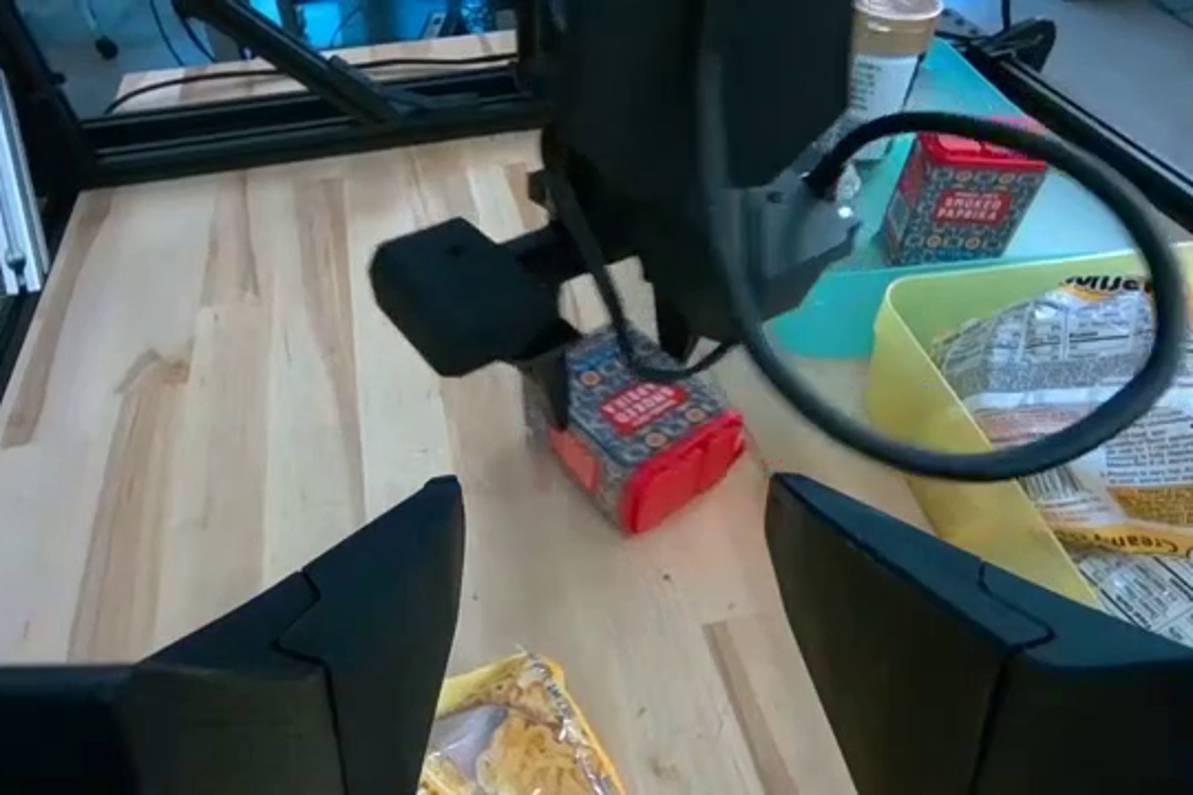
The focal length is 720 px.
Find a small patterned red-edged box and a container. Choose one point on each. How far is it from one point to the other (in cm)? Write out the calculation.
Small patterned red-edged box: pixel (968, 186), depth ≈ 39.4 cm
Container: pixel (982, 515), depth ≈ 28.8 cm
Difference in the image plane ≈ 17.3 cm
Depth difference = 39.4 − 28.8 = 10.6 cm
Total distance = √(difference in the image plane² + depth difference²) = √(17.3² + 10.6²) = 20.3 cm
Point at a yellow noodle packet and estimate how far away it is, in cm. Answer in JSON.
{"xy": [515, 747], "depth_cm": 23.1}
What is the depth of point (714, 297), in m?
0.225
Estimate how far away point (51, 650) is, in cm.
29.1
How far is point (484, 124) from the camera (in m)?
0.550
